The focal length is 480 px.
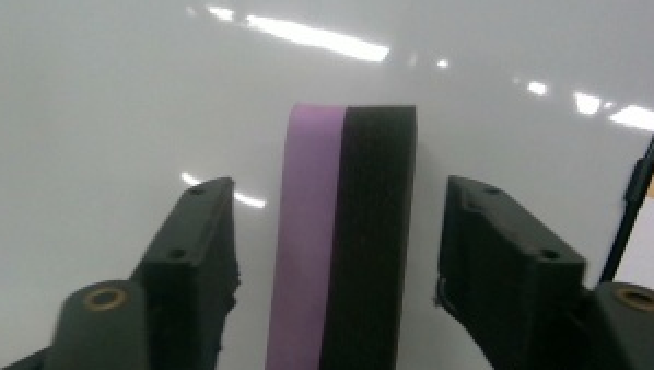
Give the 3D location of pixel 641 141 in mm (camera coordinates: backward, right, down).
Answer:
(-137, 87, -12)

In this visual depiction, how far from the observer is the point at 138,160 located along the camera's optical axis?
168 millimetres

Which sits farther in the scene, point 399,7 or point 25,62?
point 25,62

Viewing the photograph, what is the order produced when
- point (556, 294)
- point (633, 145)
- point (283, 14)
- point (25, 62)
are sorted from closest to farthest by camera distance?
point (556, 294)
point (633, 145)
point (283, 14)
point (25, 62)

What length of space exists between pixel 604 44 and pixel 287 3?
0.096 metres

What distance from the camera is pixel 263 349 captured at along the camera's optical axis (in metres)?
0.154

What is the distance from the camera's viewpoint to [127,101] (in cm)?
17.0

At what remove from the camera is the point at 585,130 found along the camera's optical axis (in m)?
0.140

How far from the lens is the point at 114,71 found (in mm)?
172

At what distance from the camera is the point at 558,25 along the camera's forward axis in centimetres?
14.2

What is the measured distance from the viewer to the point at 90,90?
17.4 cm

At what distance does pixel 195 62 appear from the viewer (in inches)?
6.51

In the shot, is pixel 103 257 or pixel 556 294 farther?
pixel 103 257

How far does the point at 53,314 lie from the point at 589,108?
0.194 m

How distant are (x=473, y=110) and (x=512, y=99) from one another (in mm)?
11

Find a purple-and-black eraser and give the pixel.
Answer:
(337, 287)

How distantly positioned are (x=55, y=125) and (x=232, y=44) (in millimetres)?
78

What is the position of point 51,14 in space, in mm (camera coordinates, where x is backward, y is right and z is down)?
(-180, -108, -67)
